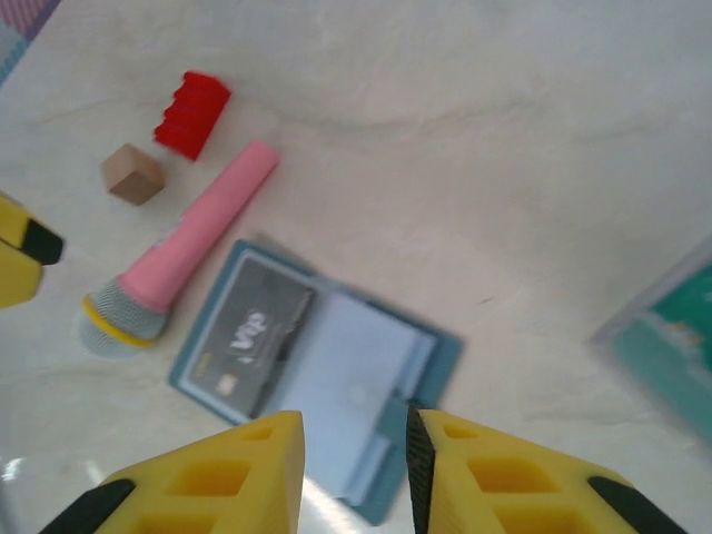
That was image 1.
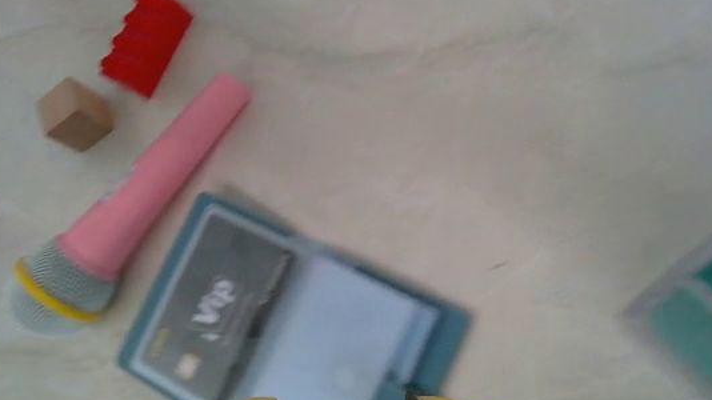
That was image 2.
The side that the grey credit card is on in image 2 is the left.
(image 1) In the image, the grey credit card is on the left.
